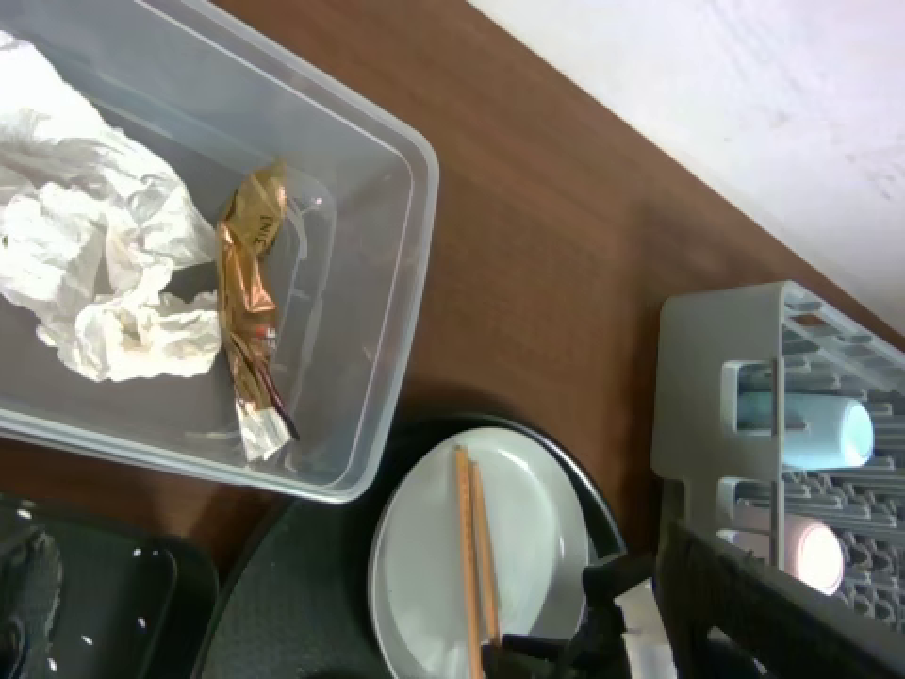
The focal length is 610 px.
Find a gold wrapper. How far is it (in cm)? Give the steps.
Location: (246, 232)
Edge pixels: (248, 175), (262, 456)
Apparent size = √((262 - 248)² + (456 - 175)²) = 281 px
Actual size ≈ 15.1 cm
Depth = focal length × actual size / apparent size = 610 × 15.1 / 281 = 32.8 cm
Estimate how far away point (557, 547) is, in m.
0.456
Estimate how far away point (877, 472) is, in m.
0.678
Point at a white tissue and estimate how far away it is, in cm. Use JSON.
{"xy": [32, 197], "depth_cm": 26.2}
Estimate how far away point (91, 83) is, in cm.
32.2
